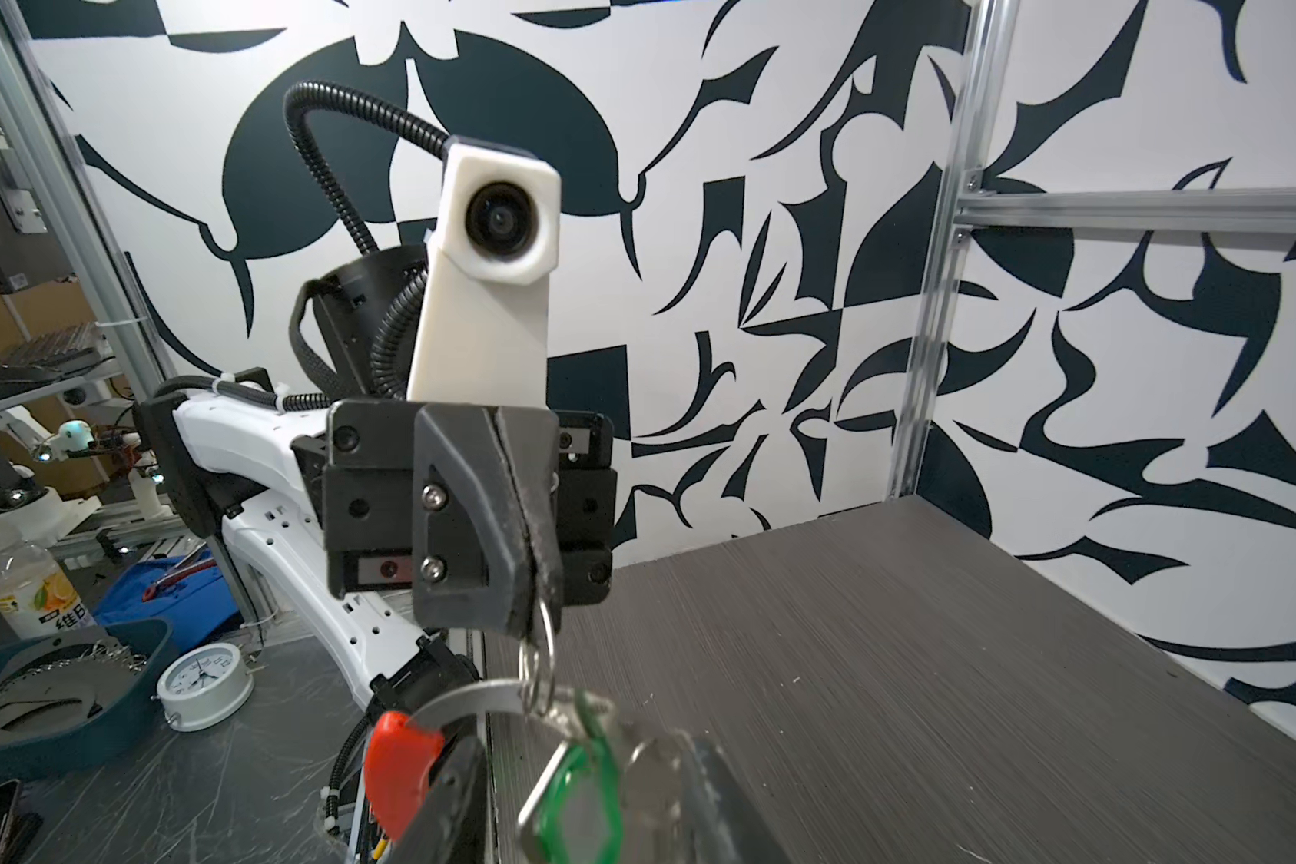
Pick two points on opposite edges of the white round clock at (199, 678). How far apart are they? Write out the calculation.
Physical size ≈ 8.8 cm
Edges: (188, 653), (220, 721)
Size in pixels = √((220 − 188)² + (721 − 653)²) = 75 px
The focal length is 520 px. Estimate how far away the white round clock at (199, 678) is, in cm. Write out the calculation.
Depth = focal length × physical size ÷ size in pixels = 520 × 8.8 ÷ 75 = 61.0 cm
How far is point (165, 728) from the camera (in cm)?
58.5
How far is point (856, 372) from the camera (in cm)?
80.2
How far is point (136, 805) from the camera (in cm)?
51.0
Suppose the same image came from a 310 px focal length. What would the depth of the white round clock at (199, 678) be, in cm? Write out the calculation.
Depth = focal length × physical size ÷ size in pixels = 310 × 8.8 ÷ 75 = 36.4 cm
